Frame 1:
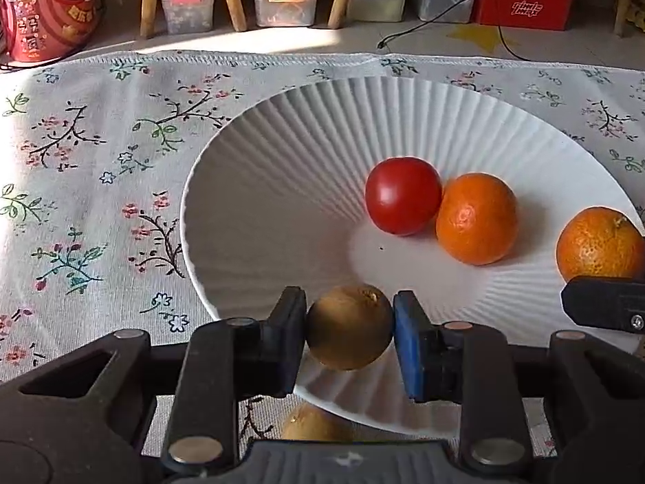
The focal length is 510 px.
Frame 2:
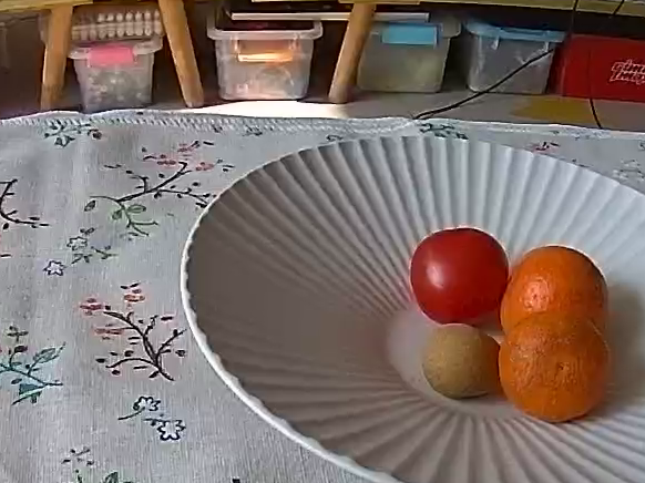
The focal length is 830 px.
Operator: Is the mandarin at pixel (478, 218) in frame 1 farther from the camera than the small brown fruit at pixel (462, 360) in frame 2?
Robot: Nope.
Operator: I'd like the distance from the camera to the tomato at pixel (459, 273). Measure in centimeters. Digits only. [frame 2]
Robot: 29.6
